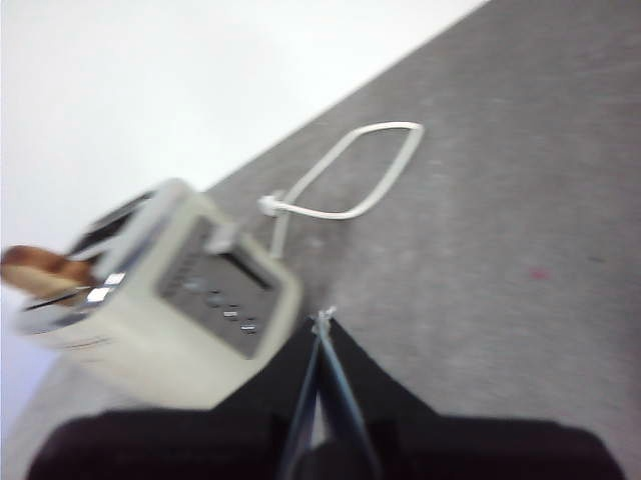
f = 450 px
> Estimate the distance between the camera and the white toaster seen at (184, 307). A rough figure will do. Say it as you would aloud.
three hundred fifty-two millimetres
